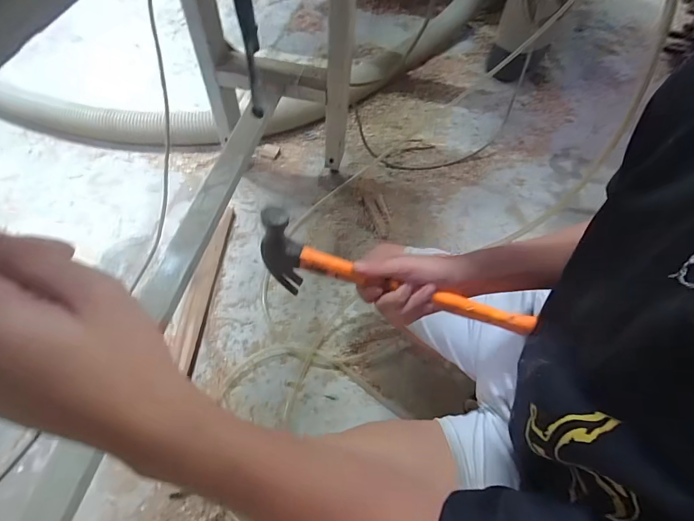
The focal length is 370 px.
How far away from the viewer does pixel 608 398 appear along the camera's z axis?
240 millimetres

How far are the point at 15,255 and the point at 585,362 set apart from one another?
1.185ft

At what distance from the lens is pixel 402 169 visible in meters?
1.111

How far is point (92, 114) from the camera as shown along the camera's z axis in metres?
1.039

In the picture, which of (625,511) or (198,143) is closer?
(625,511)

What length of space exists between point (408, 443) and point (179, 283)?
0.423 meters

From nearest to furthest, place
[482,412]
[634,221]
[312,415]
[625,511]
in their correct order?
[625,511], [634,221], [482,412], [312,415]

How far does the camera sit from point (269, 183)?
3.537 ft

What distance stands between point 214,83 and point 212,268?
428 millimetres

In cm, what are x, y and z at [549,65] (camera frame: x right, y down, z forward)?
(74.3, -71.4, 135.2)

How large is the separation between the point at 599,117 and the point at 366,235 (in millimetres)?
931

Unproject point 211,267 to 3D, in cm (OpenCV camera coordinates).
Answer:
(-33.3, 1.7, 91.0)

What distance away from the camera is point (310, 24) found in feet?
4.867

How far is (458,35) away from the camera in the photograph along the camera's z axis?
4.663ft

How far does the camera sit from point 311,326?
0.852 meters

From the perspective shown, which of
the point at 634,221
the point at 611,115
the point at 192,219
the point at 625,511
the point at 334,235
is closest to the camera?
the point at 625,511

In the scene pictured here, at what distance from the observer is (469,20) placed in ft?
4.705

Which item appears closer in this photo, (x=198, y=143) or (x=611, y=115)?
(x=198, y=143)

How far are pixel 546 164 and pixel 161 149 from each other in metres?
1.176

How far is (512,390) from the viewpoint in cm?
47.8

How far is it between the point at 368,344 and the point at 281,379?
0.666 ft

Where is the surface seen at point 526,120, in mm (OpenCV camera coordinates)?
(594, -464, 1226)

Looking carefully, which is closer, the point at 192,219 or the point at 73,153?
the point at 192,219
